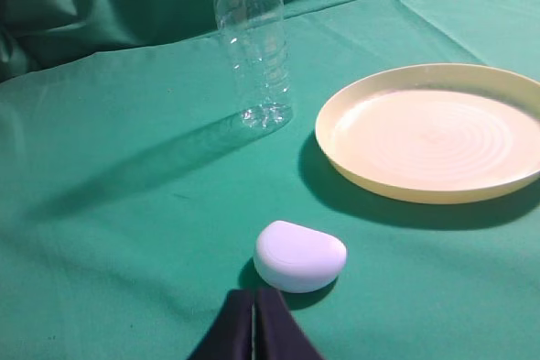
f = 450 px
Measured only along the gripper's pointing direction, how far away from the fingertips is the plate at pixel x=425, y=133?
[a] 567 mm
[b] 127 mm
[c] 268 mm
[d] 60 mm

[c] 268 mm

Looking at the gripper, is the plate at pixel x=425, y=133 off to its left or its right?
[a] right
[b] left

[a] right

